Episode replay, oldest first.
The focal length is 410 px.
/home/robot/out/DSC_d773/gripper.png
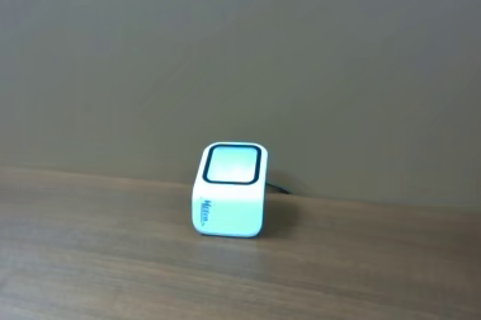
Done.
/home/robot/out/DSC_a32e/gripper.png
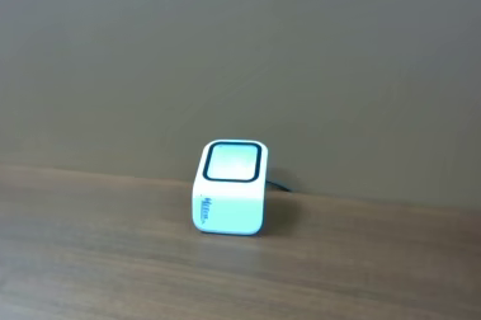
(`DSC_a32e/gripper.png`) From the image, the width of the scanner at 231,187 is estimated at 9.0 cm.
